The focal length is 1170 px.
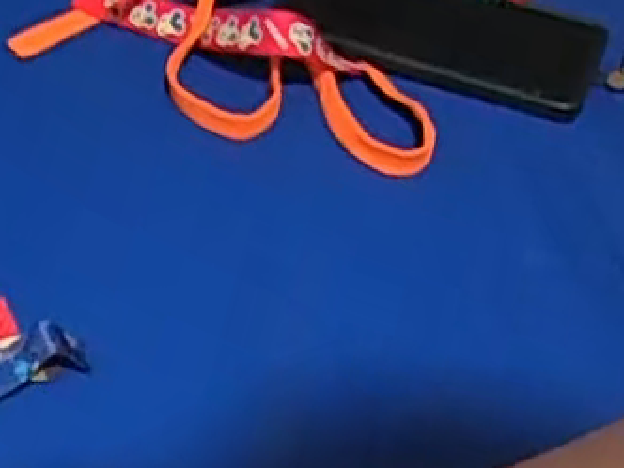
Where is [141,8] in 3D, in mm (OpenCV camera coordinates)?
(-88, -117, 600)

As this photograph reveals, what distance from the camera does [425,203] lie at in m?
0.536

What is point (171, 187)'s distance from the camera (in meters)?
0.595

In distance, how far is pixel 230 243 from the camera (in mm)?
581

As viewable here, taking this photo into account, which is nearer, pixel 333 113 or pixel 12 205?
pixel 333 113

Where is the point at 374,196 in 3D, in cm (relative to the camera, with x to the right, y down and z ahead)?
(2.9, -1.8, 54.4)

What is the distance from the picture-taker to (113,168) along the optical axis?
0.609 m

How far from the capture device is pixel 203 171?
1.927 ft

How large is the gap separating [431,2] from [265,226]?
6.25 inches

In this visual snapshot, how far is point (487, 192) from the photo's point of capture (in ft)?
1.752

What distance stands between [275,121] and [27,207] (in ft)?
0.514

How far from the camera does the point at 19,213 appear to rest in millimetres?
625

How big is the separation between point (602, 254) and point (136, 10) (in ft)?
0.870

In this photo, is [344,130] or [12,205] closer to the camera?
[344,130]

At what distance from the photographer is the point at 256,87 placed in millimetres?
581

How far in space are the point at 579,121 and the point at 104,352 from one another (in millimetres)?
269

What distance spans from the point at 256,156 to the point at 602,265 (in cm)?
17.4

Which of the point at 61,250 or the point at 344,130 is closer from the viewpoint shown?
the point at 344,130

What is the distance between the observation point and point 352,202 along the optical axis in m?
0.548

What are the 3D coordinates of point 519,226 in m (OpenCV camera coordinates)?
(0.092, -0.003, 0.522)

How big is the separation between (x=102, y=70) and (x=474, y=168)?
0.666ft
